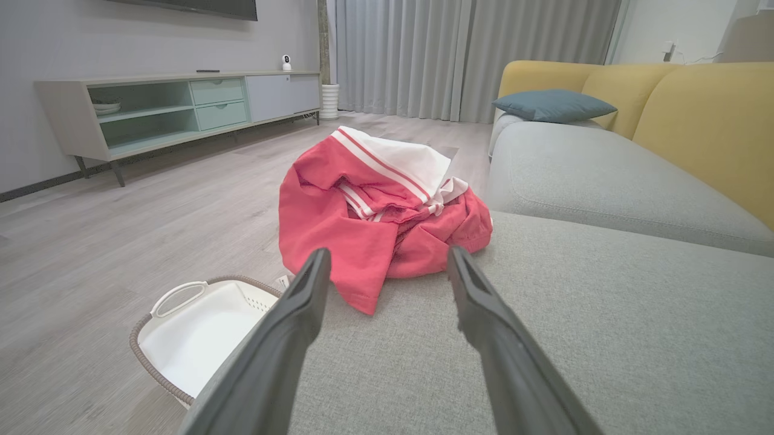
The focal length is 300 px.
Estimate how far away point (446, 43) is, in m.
3.357
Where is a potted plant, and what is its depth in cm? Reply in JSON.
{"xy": [329, 110], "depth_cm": 330.5}
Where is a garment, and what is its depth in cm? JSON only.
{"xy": [369, 207], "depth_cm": 33.1}
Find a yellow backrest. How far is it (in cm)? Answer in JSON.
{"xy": [705, 125], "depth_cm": 89.1}
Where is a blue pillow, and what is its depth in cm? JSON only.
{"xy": [552, 104], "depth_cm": 155.6}
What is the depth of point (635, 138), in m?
1.373
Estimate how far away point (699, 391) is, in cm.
21.1
